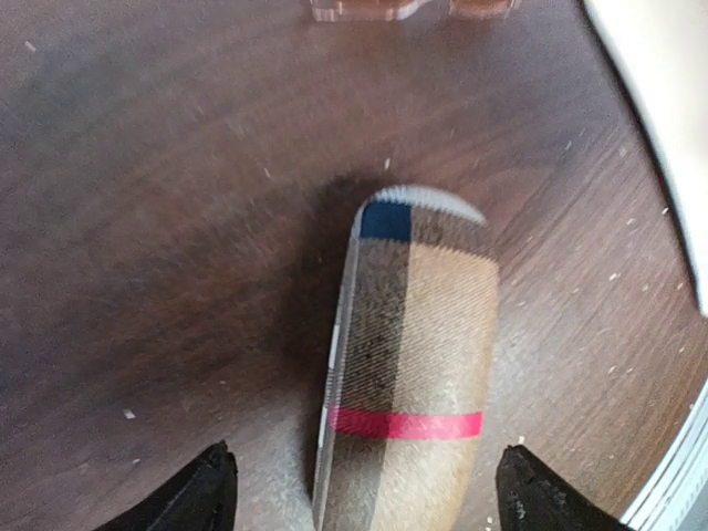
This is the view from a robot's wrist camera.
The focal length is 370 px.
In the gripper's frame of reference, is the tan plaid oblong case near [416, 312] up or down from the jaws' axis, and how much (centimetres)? Up: 2.4 centimetres.
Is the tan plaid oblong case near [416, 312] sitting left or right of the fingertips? Right.
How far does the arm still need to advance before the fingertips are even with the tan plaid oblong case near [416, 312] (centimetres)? 4.7 centimetres.
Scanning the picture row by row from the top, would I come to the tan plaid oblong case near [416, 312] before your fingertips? Yes.
